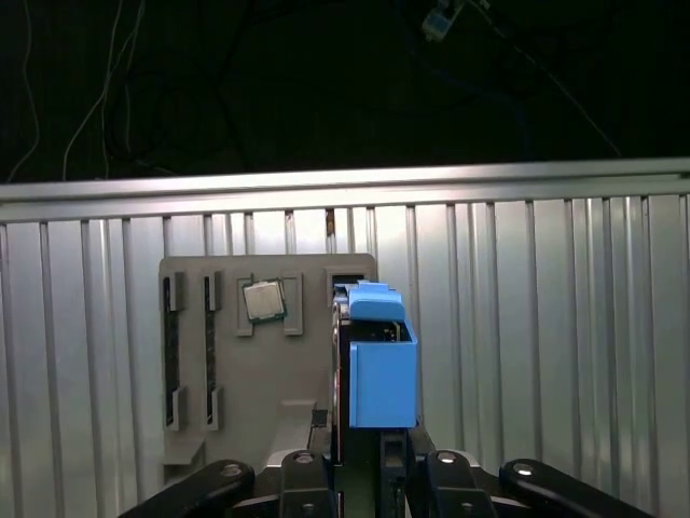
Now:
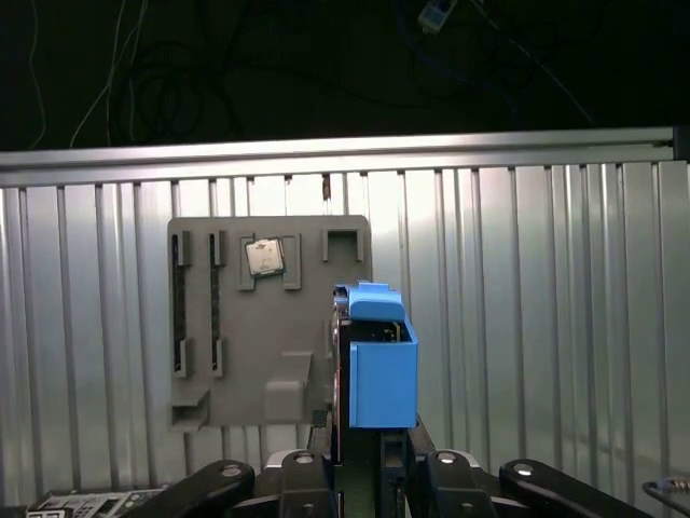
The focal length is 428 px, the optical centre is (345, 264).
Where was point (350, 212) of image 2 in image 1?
[356, 250]
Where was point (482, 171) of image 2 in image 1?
[498, 205]
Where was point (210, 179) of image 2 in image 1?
[205, 214]
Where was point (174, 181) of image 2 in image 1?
[166, 217]
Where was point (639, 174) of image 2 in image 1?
[666, 206]
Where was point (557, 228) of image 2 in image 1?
[578, 266]
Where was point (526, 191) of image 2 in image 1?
[545, 225]
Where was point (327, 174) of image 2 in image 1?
[331, 209]
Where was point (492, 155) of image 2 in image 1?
[508, 188]
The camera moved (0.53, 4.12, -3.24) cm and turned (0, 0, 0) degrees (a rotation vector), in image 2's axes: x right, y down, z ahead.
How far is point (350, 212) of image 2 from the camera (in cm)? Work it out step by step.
In image 1: (356, 250)
Lens distortion: small
With the camera's turn undone = (356, 250) rotated by (0, 0, 0) degrees = (356, 250)
Shift in y = 250 - 212 = 38 px
Pixels from centre = 250 - 264 = -14 px
Depth = (focal length * move down - pixels from centre * move ahead) / shift = (428 * 4.12 - (-14) * (-3.24)) / 38 = (1763.36 - 45.36) / 38 = 1718 / 38 = 45.2 cm
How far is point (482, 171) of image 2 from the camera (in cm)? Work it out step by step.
In image 1: (498, 205)
Lens distortion: small
With the camera's turn undone = (498, 205) rotated by (0, 0, 0) degrees = (498, 205)
Shift in y = 205 - 171 = 34 px
Pixels from centre = 205 - 264 = -59 px
Depth = (focal length * move down - pixels from centre * move ahead) / shift = (428 * 4.12 - (-59) * (-3.24)) / 34 = (1763.36 - 191.16) / 34 = 1572.2 / 34 = 46.2 cm
